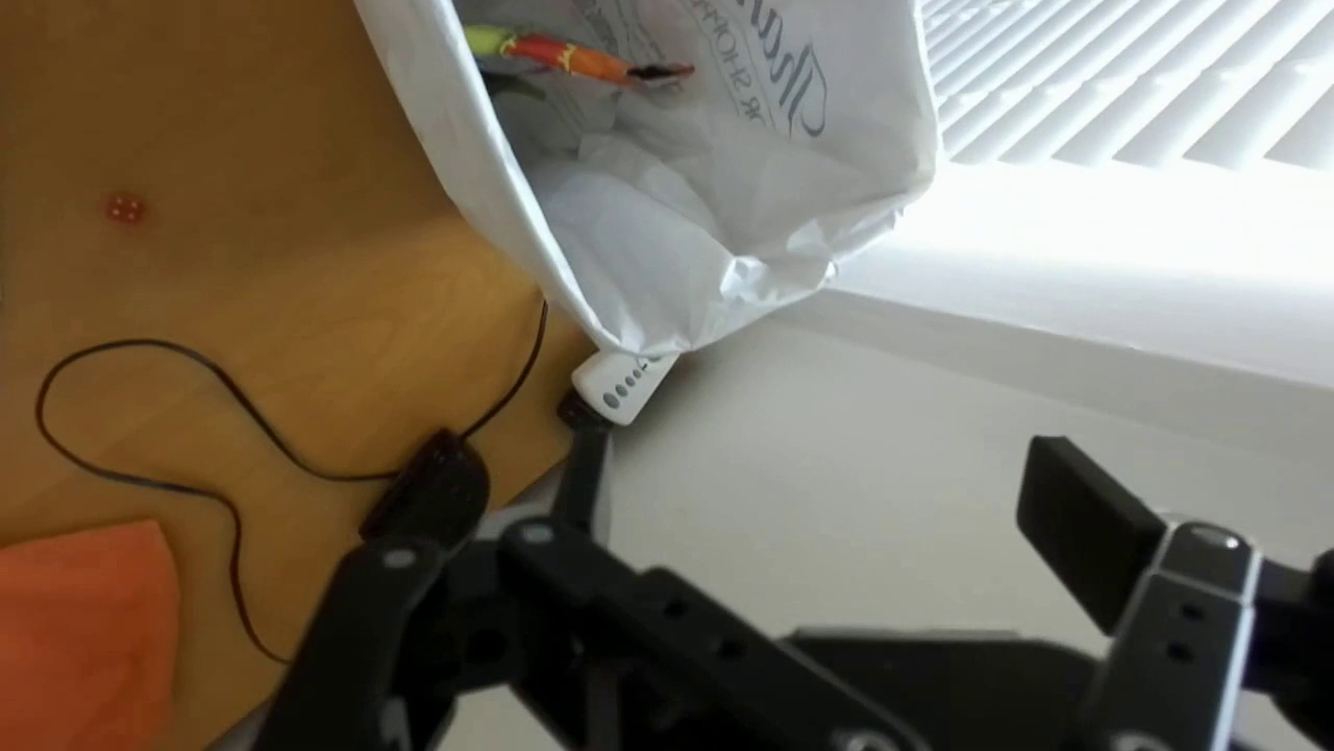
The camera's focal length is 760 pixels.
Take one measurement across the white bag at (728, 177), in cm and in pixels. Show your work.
Actual span ≈ 24.0 cm
Edge pixels: (439, 177), (932, 177)
Span in the image = 932 - 439 = 493 px
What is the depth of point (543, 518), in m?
0.117
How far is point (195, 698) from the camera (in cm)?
55.0
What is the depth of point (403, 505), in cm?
57.6
